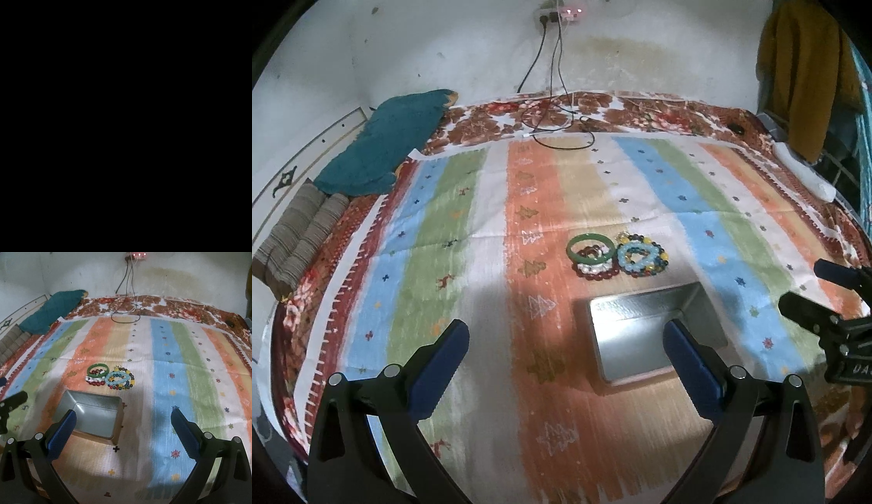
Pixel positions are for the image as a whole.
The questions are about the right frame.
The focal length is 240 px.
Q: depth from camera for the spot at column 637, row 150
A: 0.617 m
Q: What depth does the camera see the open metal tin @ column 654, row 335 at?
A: 0.275 m
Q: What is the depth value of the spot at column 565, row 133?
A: 0.679 m
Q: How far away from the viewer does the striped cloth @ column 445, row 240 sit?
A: 0.387 m
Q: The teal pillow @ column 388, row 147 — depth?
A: 0.542 m
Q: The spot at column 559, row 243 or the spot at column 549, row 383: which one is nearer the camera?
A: The spot at column 549, row 383
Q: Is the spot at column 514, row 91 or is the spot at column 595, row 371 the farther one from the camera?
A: The spot at column 514, row 91
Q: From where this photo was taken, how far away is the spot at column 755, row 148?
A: 0.751 m
